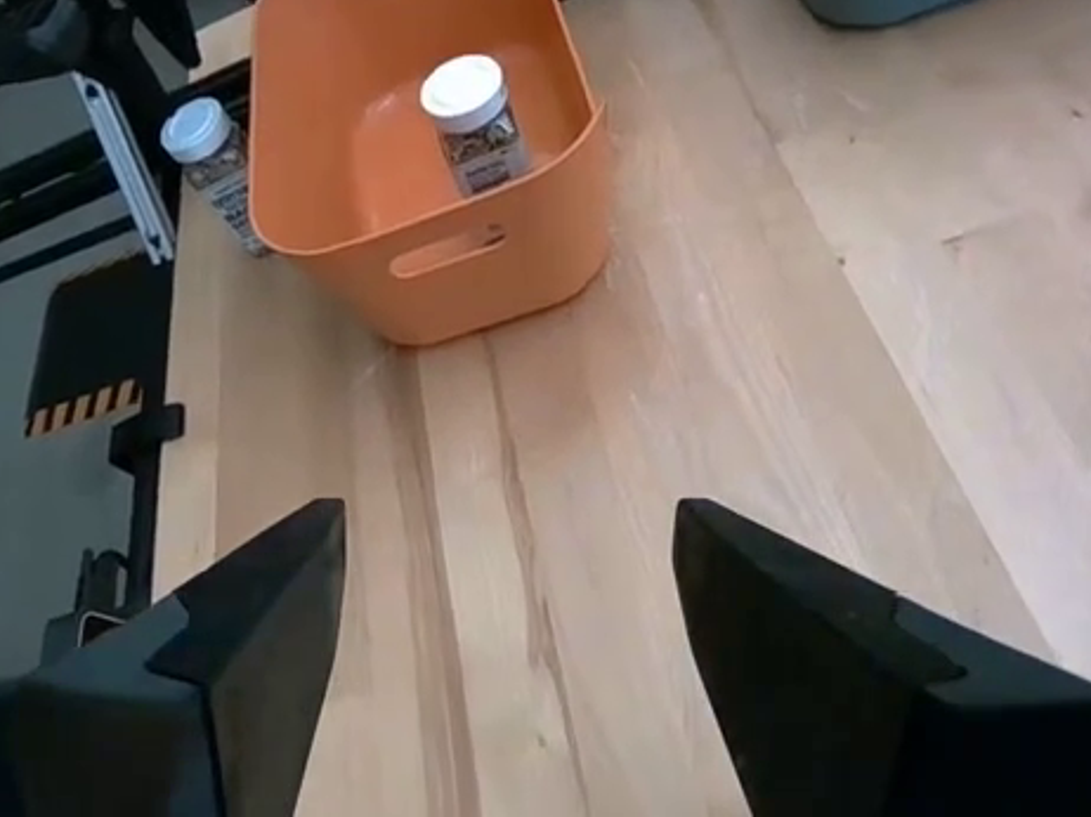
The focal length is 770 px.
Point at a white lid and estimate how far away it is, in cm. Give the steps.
Pixel: (464, 95)
Endpoints: (425, 113), (501, 75)
Apparent size = √((501 - 425)² + (113 - 75)²) = 85 px
Real size ≈ 4.3 cm
Distance from the camera = focal length · real size / apparent size = 770 · 4.3 / 85 = 39.0 cm
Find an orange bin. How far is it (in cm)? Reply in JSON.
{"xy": [374, 192], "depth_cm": 54.0}
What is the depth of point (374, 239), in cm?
35.9
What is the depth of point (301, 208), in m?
0.454
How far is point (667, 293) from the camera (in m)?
0.422
